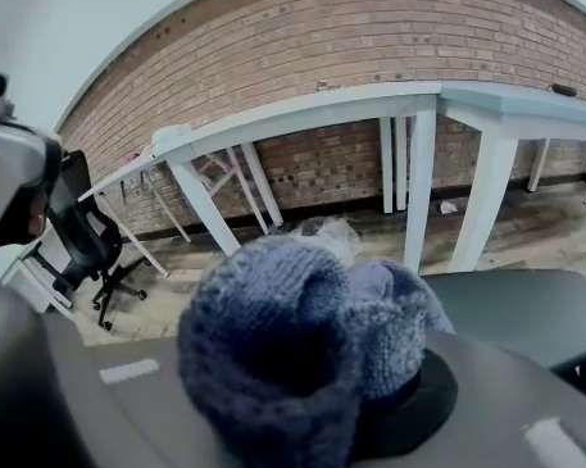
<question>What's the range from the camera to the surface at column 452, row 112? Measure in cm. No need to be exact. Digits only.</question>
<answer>29</answer>
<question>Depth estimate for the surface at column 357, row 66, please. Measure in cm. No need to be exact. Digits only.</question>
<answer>69</answer>
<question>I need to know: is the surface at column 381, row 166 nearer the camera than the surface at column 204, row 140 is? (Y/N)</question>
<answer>N</answer>
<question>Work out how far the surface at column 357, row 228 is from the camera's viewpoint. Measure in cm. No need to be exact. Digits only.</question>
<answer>111</answer>
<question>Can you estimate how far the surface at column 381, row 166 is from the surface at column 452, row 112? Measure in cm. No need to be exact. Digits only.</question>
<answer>74</answer>
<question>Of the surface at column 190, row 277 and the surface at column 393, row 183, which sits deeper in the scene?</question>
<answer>surface at column 190, row 277</answer>
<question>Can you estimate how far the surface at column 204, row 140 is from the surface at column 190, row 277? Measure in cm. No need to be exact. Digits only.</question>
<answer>104</answer>
